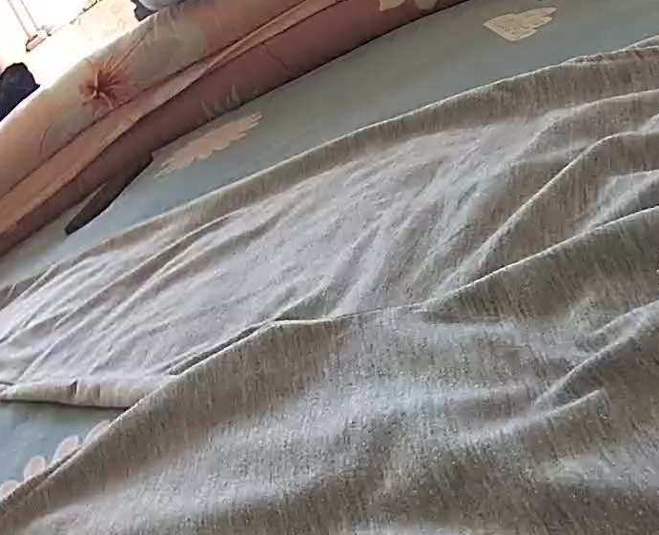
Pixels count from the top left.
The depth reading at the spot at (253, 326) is 344mm.
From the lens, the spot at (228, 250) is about 479mm away.
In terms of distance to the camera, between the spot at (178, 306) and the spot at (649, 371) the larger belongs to the spot at (178, 306).
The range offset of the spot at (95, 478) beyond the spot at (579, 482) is 137mm.
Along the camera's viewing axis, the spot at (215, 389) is 293mm out.
